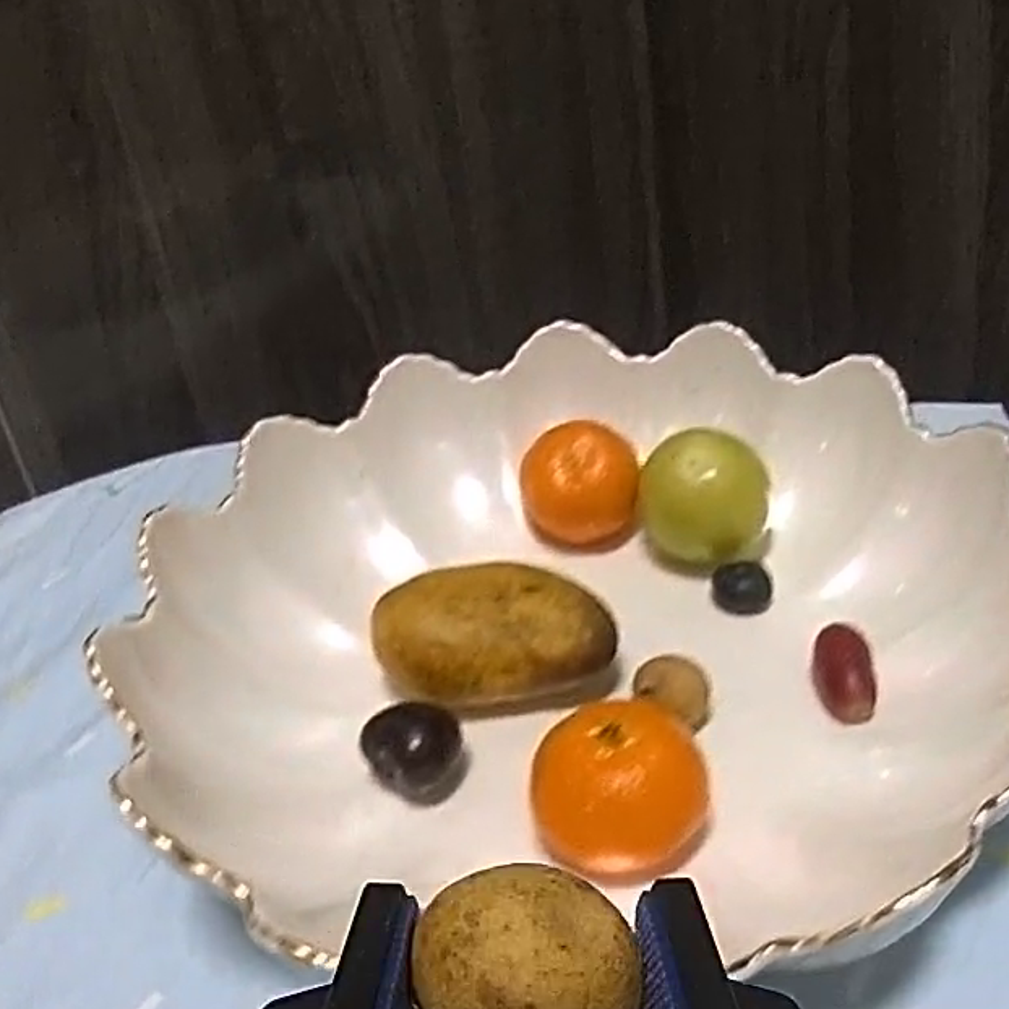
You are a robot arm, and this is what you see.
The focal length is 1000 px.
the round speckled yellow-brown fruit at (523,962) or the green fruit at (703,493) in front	round speckled yellow-brown fruit
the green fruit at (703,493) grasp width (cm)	4.5
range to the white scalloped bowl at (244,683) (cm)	31.6
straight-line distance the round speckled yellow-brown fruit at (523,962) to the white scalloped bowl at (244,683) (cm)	23.5
